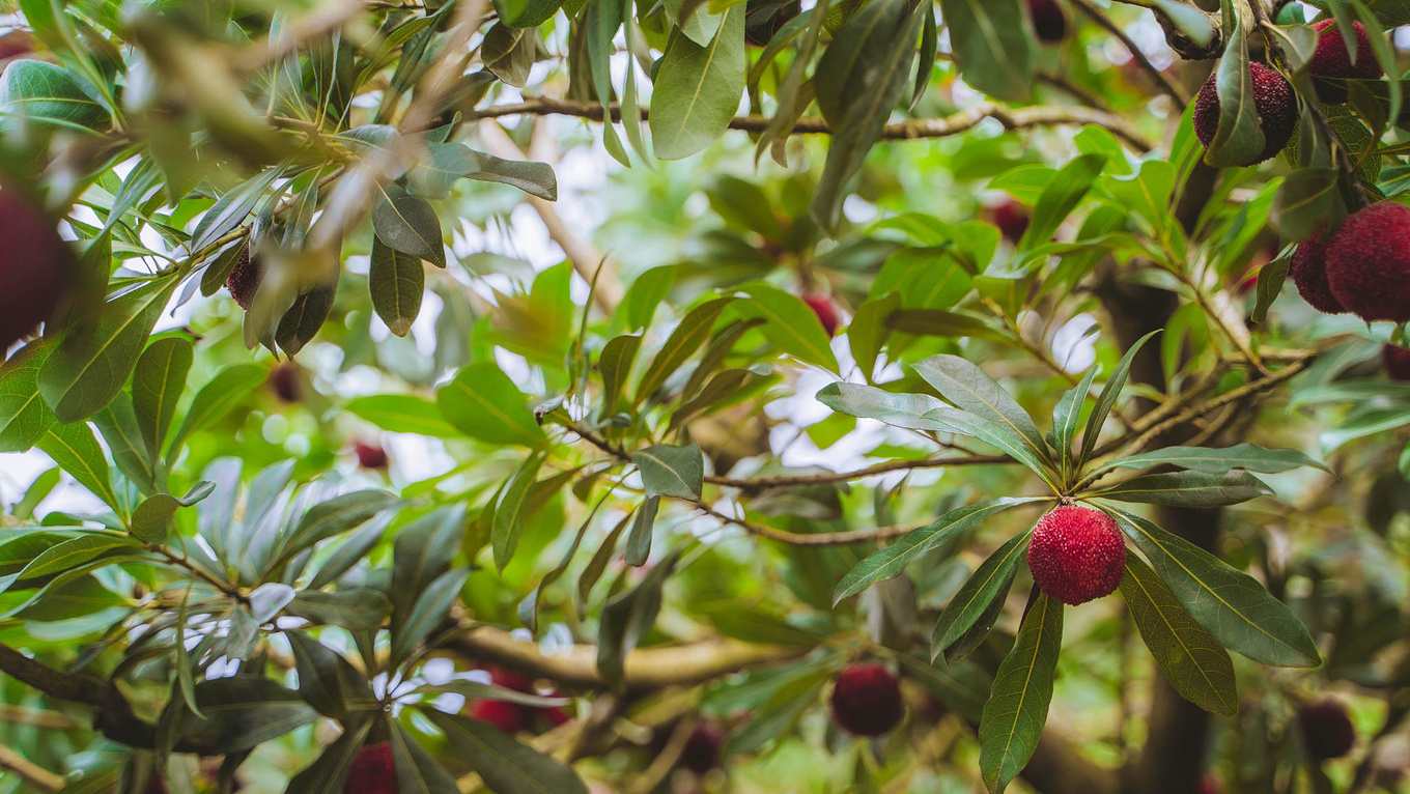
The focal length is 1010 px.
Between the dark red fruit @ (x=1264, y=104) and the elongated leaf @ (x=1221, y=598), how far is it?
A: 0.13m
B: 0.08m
A

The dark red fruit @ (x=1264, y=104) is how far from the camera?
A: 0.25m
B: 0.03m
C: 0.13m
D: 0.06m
A

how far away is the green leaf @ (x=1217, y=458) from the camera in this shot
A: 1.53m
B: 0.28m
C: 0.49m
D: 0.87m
B

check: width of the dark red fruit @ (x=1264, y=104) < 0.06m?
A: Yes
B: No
A

